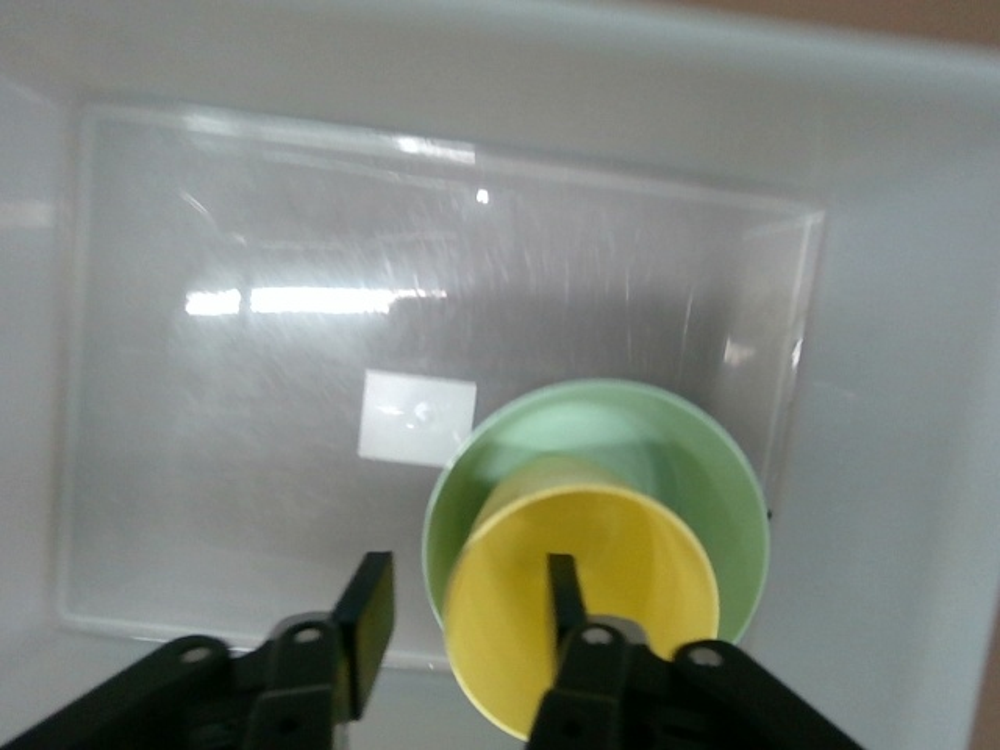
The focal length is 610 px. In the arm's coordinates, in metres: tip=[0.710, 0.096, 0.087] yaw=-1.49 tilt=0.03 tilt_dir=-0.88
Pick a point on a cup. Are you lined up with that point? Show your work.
Cup: at (602, 600)
Where the gripper would land: (469, 582)
Error right in the image ≈ 0.049 m
Error up in the image ≈ -0.027 m
Image right, in the arm's axes = (cos(yaw), sin(yaw)) = (cos(-1.49), sin(-1.49)) = (0.081, -0.997)
Image up, in the arm's axes = (-sin(yaw), cos(yaw)) = (0.997, 0.081)
Move = error right × image right + error up × image up = 0.049 × (0.081, -0.997) + (-0.027) × (0.997, 0.081) = (-0.023, -0.051) m
Target = tip + move = (0.710, 0.096) + (-0.023, -0.051) = (0.687, 0.045) m
Distance to move = √((-0.023)² + (-0.051)²) = 0.056 m
Lined up (within 0.02 m)? 0.056 ≥ 0.02, so no
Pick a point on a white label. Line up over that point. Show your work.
White label: at (417, 416)
Where the gripper would land: (469, 582)
Error right in the image ≈ -0.023 m
Error up in the image ≈ 0.043 m
Image right, in the arm's axes = (cos(yaw), sin(yaw)) = (cos(-1.49), sin(-1.49)) = (0.081, -0.997)
Image up, in the arm's axes = (-sin(yaw), cos(yaw)) = (0.997, 0.081)
Move = error right × image right + error up × image up = -0.023 × (0.081, -0.997) + 0.043 × (0.997, 0.081) = (0.041, 0.026) m
Target = tip + move = (0.710, 0.096) + (0.041, 0.026) = (0.751, 0.122) m
Distance to move = √(0.041² + 0.026²) = 0.049 m
Lined up to begin with (within 0.02 m)? 0.049 ≥ 0.02, so no
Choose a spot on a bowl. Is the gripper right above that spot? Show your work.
Bowl: at (657, 439)
Where the gripper would land: (469, 582)
Error right in the image ≈ 0.076 m
Error up in the image ≈ 0.032 m
Image right, in the arm's axes = (cos(yaw), sin(yaw)) = (cos(-1.49), sin(-1.49)) = (0.081, -0.997)
Image up, in the arm's axes = (-sin(yaw), cos(yaw)) = (0.997, 0.081)
Move = error right × image right + error up × image up = 0.076 × (0.081, -0.997) + 0.032 × (0.997, 0.081) = (0.038, -0.073) m
Target = tip + move = (0.710, 0.096) + (0.038, -0.073) = (0.748, 0.023) m
Distance to move = √(0.038² + (-0.073)²) = 0.082 m
Lined up (within 0.02 m)? 0.082 ≥ 0.02, so no
